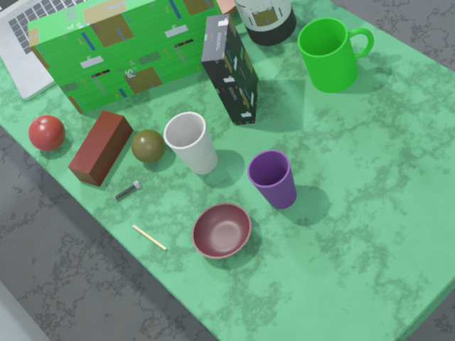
Find the depth of the bolt located at 129,190. In feet, please. Number only.

4.7

Tell me how wide the mug located at 335,64 is. In feet, please. Number only.

0.4

